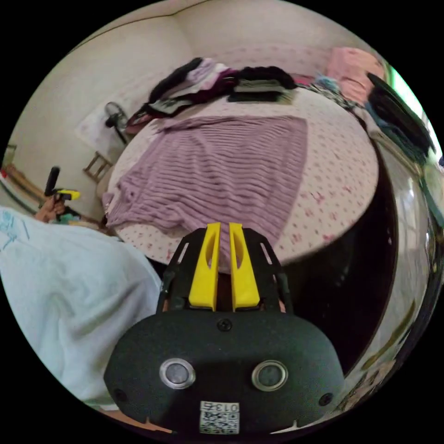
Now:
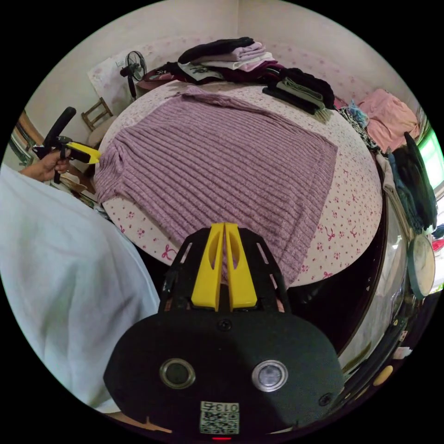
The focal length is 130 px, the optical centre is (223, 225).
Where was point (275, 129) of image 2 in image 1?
[243, 128]
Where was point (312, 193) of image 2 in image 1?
[285, 165]
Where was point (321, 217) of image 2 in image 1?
[301, 184]
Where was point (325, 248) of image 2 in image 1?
[316, 212]
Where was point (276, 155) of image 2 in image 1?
[245, 149]
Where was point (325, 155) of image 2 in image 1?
[294, 130]
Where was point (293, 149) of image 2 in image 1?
[261, 137]
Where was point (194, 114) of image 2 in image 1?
[176, 142]
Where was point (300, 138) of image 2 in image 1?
[267, 125]
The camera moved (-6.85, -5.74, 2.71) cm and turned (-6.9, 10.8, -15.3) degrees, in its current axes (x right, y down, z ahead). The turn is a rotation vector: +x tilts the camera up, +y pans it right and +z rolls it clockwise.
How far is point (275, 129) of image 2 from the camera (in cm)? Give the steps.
In image 1: (243, 128)
Lens distortion: too large to triangulate
Depth ~ 30.5 cm
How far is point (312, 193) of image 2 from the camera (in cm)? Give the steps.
In image 1: (285, 165)
Lens distortion: too large to triangulate
Depth ~ 24.8 cm
